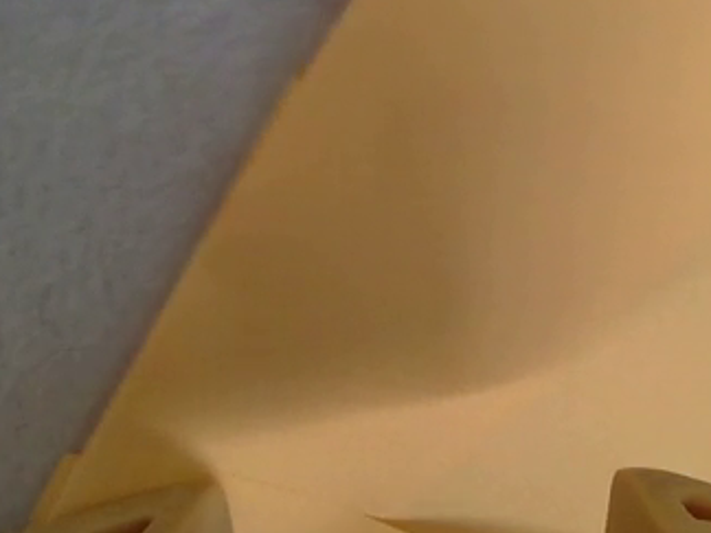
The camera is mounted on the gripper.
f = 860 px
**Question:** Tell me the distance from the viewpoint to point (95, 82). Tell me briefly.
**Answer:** Measured from the camera, point (95, 82) is 3.0 inches away.

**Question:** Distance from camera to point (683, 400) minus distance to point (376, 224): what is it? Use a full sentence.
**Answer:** The offset in depth of point (683, 400) relative to point (376, 224) is 1.3 inches.

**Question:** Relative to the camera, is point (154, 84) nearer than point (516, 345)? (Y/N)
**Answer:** Y.

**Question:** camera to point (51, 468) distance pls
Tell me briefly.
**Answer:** From the lens, point (51, 468) is about 3.4 inches away.

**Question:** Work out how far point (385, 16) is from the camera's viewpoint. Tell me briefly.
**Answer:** The photo places point (385, 16) at a depth of 3.3 inches.

